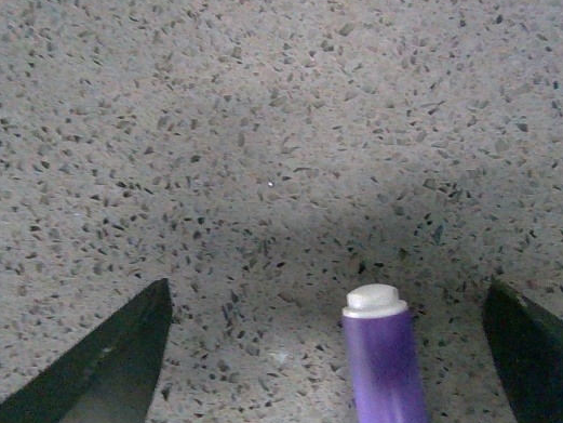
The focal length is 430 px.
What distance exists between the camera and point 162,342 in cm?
9.7

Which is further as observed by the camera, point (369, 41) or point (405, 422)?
point (369, 41)

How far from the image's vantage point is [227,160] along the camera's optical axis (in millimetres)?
120

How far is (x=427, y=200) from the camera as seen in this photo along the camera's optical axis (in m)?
0.111

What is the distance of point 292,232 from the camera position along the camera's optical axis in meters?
0.115

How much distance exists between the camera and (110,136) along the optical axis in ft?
0.410

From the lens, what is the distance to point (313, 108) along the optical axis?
0.118 m

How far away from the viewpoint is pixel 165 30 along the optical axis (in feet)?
0.416

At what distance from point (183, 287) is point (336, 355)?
0.146ft

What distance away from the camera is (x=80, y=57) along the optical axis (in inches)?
5.10

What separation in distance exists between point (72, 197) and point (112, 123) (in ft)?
0.080

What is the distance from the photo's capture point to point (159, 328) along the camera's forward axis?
0.094 m

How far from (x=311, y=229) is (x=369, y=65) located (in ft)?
0.156

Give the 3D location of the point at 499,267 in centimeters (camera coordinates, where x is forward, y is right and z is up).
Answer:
(10.7, 5.5, -1.4)

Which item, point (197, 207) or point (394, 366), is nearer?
point (394, 366)

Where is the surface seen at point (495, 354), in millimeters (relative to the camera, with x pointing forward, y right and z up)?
(97, 49, -32)

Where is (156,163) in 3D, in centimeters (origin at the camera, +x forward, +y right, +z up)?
(12.2, -3.6, 1.3)

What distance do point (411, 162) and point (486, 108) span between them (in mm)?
24

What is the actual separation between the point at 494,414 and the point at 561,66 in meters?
0.090

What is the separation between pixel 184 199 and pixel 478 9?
0.096 meters

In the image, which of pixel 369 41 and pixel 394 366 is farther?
pixel 369 41
